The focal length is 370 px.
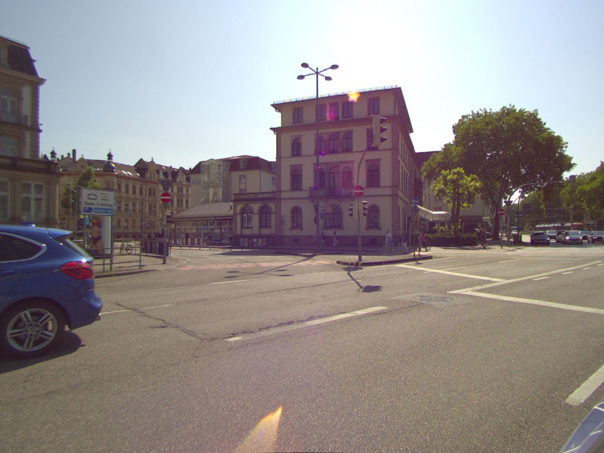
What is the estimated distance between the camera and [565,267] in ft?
48.3

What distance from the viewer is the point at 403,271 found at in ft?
46.8

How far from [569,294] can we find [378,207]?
3134 cm

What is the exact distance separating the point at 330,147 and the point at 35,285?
38.4 m

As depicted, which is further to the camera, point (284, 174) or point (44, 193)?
point (284, 174)

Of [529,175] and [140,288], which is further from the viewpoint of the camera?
[529,175]

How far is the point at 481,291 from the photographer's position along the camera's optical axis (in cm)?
872

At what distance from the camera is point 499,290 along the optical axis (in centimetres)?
881

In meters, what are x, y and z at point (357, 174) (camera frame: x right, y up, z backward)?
(5.88, 5.25, -39.70)

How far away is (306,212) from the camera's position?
41.8 meters

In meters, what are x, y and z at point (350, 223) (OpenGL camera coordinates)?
(5.10, 0.30, -39.79)

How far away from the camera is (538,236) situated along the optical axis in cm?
4160

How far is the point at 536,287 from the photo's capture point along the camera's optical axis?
9.45 m

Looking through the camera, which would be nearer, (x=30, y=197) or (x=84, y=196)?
(x=84, y=196)

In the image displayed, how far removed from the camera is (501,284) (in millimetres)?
9646

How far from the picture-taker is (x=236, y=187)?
7709cm

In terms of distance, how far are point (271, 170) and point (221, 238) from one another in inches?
1161

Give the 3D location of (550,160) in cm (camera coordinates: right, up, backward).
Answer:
(3377, 866, -5060)

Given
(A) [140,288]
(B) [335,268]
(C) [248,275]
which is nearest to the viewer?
(A) [140,288]

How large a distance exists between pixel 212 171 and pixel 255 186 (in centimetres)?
1079

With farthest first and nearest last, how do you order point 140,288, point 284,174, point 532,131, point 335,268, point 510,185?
point 510,185, point 532,131, point 284,174, point 335,268, point 140,288

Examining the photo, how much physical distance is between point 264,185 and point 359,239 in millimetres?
40506

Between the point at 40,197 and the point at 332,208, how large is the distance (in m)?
25.2
